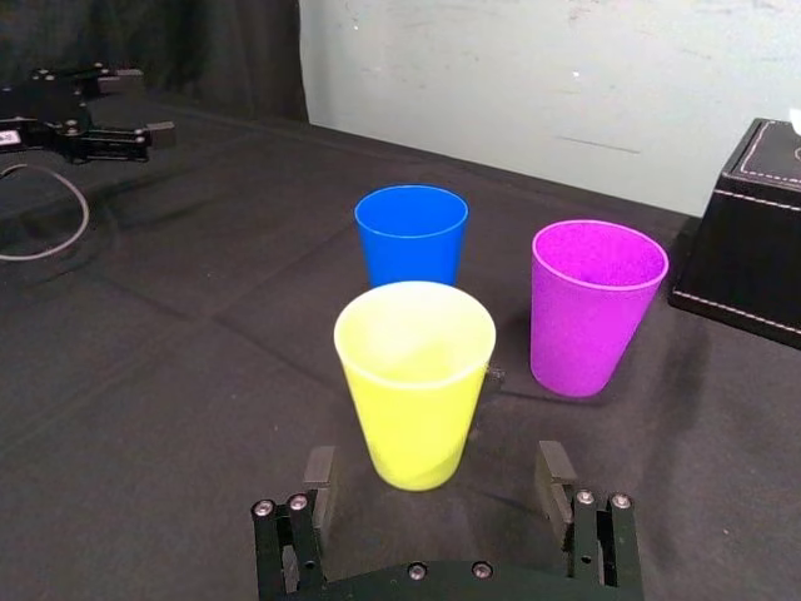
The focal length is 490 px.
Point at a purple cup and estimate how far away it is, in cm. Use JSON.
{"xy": [598, 272], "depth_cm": 27.7}
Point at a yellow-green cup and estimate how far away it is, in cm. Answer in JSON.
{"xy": [413, 341], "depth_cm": 23.5}
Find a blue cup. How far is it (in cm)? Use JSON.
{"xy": [409, 224], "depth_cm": 31.6}
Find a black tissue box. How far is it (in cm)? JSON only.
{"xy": [739, 281], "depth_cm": 30.1}
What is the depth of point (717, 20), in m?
0.555
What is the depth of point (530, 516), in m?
0.218
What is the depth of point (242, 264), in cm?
38.5
